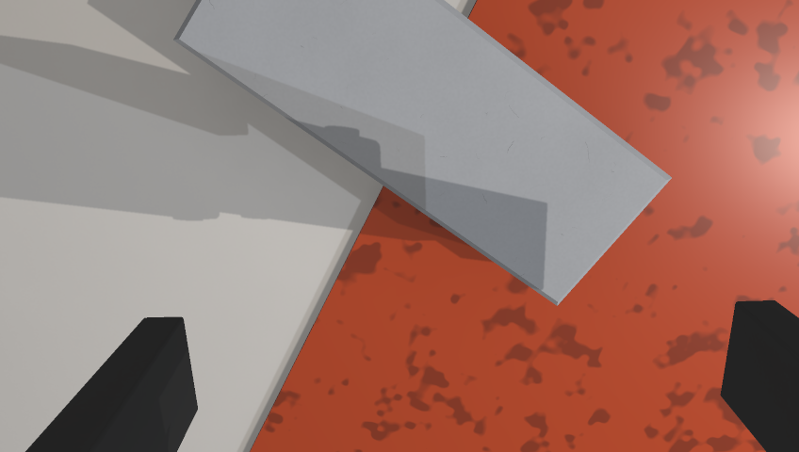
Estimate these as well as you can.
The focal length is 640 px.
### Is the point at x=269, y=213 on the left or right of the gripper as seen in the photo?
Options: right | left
left

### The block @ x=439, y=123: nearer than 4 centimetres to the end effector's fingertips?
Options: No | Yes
No

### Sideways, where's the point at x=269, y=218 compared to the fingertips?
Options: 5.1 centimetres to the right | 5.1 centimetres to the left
5.1 centimetres to the left

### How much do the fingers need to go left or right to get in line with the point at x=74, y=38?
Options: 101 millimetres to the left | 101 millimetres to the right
101 millimetres to the left

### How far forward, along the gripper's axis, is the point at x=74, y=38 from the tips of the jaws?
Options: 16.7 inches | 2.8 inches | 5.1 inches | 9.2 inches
2.8 inches

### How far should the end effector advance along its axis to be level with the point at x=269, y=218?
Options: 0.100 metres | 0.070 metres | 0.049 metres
0.070 metres

